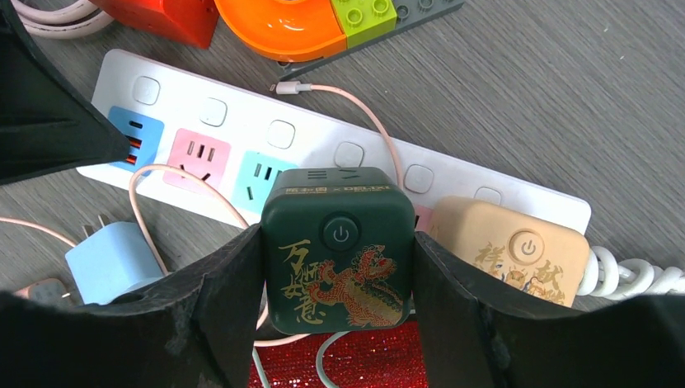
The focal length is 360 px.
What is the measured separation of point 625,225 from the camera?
0.761 feet

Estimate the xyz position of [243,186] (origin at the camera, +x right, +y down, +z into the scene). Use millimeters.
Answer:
(-58, -4, 209)

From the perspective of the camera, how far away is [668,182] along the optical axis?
0.753ft

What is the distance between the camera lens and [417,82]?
23.3 cm

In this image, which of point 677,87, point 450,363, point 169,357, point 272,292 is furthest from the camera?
point 677,87

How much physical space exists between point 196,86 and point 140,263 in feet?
0.36

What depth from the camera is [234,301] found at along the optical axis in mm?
104

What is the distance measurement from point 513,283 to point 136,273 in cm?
20.3

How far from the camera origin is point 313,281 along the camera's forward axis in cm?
13.0

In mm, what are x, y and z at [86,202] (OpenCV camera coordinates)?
(-175, 6, 243)

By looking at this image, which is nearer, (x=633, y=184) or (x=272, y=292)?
(x=272, y=292)

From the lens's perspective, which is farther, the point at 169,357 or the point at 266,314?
the point at 266,314

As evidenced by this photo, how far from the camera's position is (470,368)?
7.7 cm

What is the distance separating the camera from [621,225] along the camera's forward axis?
0.23 metres

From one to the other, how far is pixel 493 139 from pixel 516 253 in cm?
11.1

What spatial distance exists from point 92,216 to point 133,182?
7.1 cm

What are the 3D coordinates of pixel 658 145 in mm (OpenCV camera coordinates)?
(207, -32, 229)

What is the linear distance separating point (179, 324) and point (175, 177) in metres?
0.16

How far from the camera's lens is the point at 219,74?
0.24m

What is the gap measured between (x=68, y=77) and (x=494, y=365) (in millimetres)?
298

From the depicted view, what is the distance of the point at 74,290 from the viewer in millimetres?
245

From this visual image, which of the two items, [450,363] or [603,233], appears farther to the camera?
[603,233]

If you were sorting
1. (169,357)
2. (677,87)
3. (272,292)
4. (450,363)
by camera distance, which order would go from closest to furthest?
(169,357), (450,363), (272,292), (677,87)
